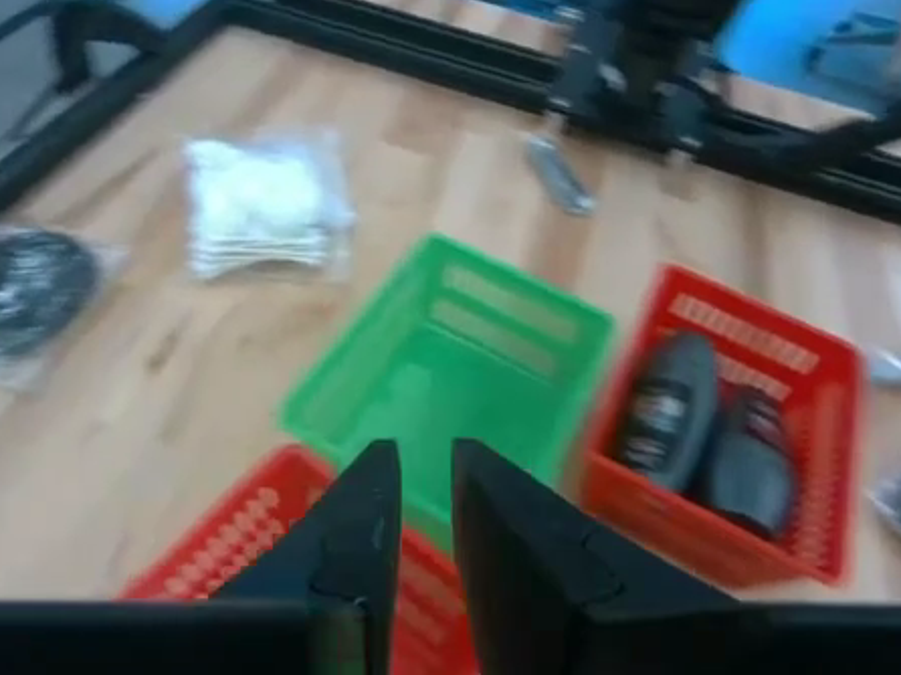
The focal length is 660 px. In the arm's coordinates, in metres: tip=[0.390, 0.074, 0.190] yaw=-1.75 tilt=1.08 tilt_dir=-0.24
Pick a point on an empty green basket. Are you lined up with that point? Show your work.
Empty green basket: pixel (445, 368)
Going straight down, the gripper lands: below the image
Gap right in the image ≈ 0.050 m
Gap up in the image ≈ 0.187 m
Image right, in the arm's axes = (cos(yaw), sin(yaw)) = (cos(-1.75), sin(-1.75)) = (-0.178, -0.984)
Image up, in the arm's axes = (-sin(yaw), cos(yaw)) = (0.984, -0.178)
Move = gap right × image right + gap up × image up = 0.050 × (-0.178, -0.984) + 0.187 × (0.984, -0.178) = (0.175, -0.082) m
Target = tip + move = (0.390, 0.074) + (0.175, -0.082) = (0.565, -0.008) m
Distance to move = √(0.175² + (-0.082)²) = 0.193 m
Lined up (within 0.02 m)? 0.193 ≥ 0.02, so no
